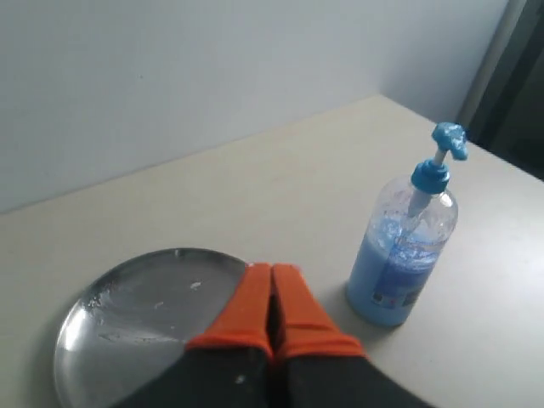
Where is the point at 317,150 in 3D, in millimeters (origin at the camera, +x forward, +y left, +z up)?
(830, -93, 69)

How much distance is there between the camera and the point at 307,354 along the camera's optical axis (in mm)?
74

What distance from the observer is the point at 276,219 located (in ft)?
2.15

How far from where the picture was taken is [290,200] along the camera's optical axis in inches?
27.50

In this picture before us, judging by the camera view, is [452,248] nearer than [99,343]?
No

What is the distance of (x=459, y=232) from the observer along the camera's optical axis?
683 mm

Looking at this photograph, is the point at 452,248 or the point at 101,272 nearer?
the point at 101,272

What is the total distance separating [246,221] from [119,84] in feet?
0.89

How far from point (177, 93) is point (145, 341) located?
1.249ft

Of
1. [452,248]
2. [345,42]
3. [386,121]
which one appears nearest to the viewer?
[452,248]

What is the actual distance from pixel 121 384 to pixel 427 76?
1096 millimetres

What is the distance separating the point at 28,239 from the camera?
22.43 inches

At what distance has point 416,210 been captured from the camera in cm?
43.7

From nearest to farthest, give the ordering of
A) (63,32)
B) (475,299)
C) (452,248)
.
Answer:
(63,32), (475,299), (452,248)

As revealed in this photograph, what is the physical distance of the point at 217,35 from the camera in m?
0.66

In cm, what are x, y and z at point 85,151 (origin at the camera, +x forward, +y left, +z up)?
(62.7, 27.5, 4.9)

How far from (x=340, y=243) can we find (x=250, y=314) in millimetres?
559

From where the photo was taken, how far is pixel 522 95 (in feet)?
6.14

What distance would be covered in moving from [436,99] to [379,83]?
1.187 feet

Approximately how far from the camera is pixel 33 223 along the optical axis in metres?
0.59

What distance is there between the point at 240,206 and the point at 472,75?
1.08 metres

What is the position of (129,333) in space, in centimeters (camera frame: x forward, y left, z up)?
(47.7, 15.9, -16.8)

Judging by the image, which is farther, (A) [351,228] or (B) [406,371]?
(A) [351,228]
